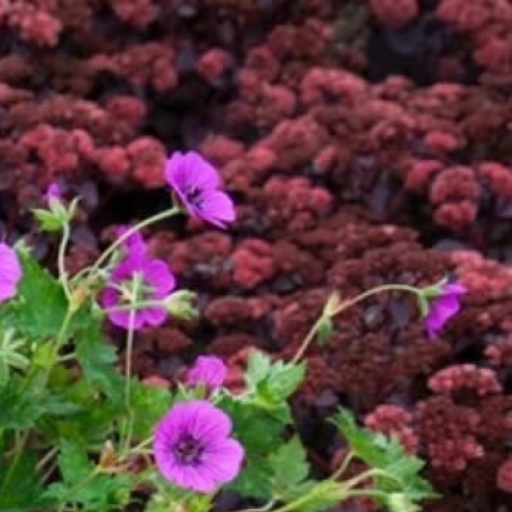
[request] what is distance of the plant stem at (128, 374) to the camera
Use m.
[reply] 1.41 metres
